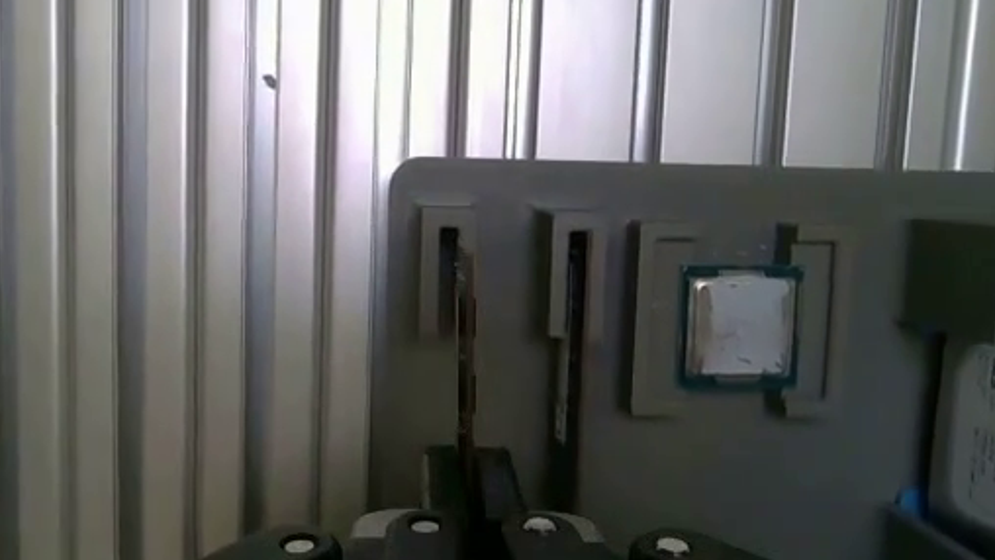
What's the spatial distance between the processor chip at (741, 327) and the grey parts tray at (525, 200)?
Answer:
7.3cm
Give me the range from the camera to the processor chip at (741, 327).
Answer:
22.5cm
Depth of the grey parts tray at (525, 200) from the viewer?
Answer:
23.0cm
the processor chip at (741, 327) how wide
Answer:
3.5cm
